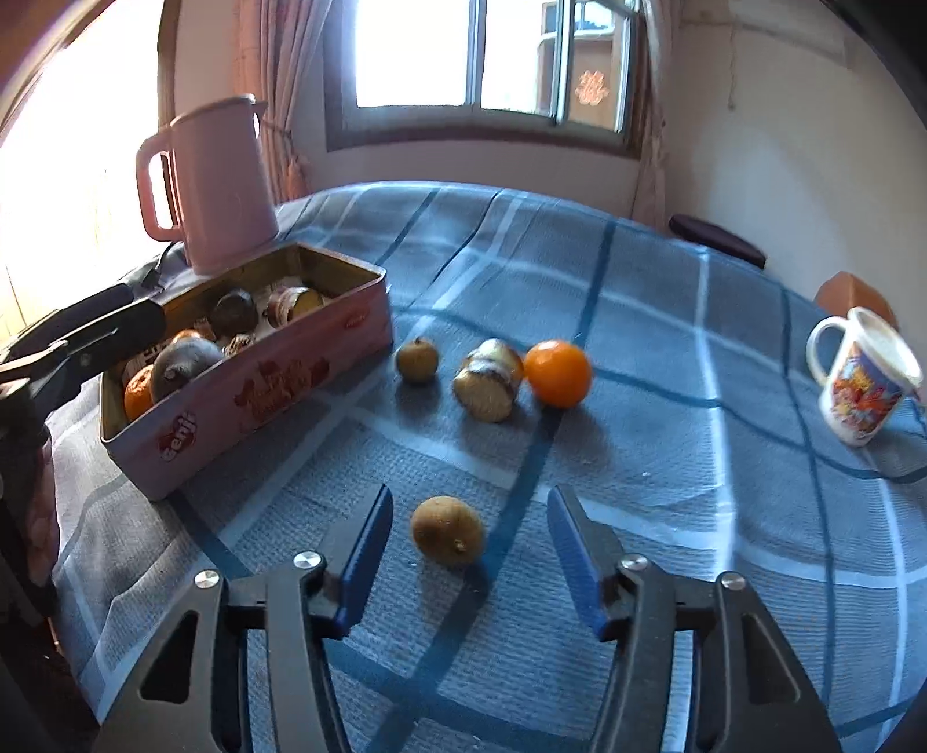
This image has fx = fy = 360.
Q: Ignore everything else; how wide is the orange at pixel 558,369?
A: 3.4 cm or so.
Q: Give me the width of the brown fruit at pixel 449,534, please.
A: The brown fruit at pixel 449,534: about 2.6 cm.
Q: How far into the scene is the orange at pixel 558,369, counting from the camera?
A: Roughly 17.9 cm.
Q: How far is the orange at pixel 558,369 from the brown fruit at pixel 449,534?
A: It comes to 10.2 cm.
